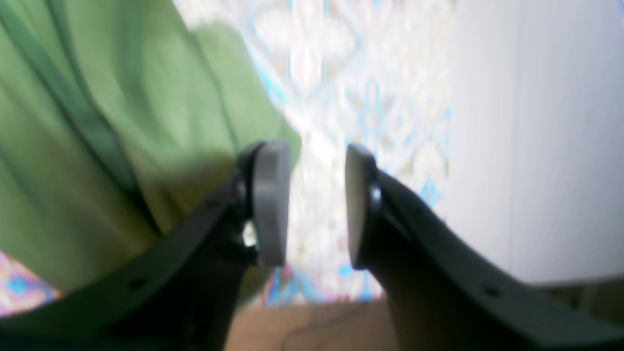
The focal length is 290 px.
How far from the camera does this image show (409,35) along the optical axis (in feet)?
0.918

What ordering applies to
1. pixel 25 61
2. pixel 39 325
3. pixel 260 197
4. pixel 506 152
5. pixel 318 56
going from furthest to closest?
pixel 506 152
pixel 318 56
pixel 25 61
pixel 260 197
pixel 39 325

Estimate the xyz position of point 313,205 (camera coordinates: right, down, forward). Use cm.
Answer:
(0.1, 2.7, 26.0)

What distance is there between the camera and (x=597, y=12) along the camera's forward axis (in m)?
0.342

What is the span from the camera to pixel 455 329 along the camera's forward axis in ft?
0.188

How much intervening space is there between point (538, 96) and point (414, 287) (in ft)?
1.157

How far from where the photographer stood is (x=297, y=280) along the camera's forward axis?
257mm

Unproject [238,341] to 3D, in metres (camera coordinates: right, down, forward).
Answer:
(-0.062, 0.140, 0.244)

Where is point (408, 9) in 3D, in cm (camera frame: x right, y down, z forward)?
(9.1, -15.6, 27.9)

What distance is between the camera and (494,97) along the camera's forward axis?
1.004 feet

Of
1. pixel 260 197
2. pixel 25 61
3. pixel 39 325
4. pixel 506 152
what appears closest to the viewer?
pixel 39 325

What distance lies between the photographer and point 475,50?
11.78 inches

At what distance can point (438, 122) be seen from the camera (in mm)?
290

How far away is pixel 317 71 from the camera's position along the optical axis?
25.8 cm

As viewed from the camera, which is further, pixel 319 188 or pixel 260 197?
pixel 319 188

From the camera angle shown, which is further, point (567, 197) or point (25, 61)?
point (567, 197)

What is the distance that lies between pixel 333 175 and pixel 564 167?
0.906 ft

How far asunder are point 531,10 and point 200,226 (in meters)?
0.406

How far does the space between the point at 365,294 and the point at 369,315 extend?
0.022 meters

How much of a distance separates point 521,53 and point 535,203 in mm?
163

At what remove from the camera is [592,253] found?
13.74 inches

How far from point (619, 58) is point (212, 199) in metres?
0.502
